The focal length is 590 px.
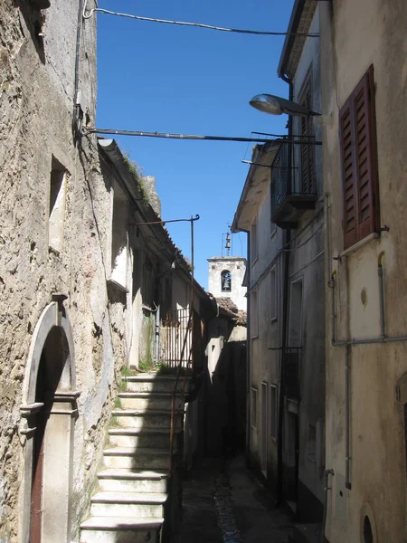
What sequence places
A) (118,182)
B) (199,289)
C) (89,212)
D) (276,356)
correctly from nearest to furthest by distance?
(89,212) → (118,182) → (276,356) → (199,289)

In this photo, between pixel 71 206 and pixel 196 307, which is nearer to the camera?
pixel 71 206

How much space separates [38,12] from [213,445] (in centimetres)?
2044

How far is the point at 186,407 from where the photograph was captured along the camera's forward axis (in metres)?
15.9

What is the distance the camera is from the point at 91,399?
7980 mm

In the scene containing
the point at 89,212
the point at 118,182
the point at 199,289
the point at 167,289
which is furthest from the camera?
the point at 199,289

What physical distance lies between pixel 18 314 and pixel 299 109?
415 cm

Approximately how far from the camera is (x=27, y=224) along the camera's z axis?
18.1 ft

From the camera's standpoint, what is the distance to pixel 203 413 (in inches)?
914

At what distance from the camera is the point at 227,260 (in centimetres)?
4216

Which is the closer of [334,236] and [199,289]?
[334,236]

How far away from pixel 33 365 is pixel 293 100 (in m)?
8.18

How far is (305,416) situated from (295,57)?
6.68m

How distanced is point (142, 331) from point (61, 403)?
17.8 ft

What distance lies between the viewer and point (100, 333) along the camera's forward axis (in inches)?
333

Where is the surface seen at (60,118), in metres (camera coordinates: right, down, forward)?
(-1.61, -1.72, 6.66)

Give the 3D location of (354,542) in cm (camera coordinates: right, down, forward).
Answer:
(137, 246, 541)

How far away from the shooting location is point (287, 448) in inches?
463

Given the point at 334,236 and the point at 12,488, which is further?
the point at 334,236

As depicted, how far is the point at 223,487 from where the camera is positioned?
14.7 metres

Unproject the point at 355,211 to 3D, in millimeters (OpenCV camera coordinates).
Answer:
(1408, -556, 5492)

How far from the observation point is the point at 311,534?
23.3ft

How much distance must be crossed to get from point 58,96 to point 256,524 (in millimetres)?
8127
